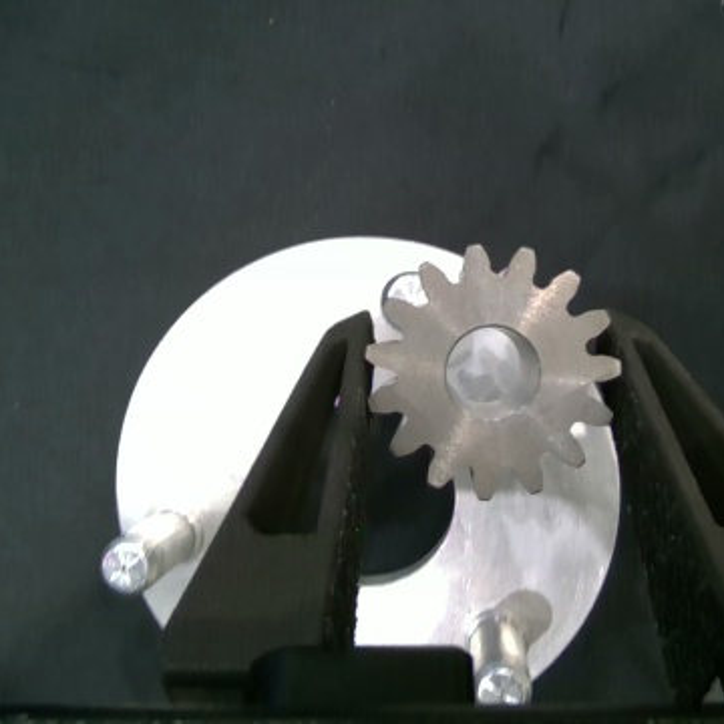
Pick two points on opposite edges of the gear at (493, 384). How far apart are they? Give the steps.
Physical size ~ 3.8 cm
Edge pixels: (483, 249), (502, 484)
Size in the image = sqrt((502 - 483)**2 + (484 - 249)**2) = 236 px
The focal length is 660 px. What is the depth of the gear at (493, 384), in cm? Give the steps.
Depth = focal length * physical size / size in the image = 660 * 3.8 / 236 = 10.6 cm
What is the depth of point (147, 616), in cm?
19.0
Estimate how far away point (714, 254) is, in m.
0.171
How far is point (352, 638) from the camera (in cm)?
8.3
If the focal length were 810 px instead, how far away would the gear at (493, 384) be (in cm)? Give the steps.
Depth = focal length * physical size / size in the image = 810 * 3.8 / 236 = 13.0 cm
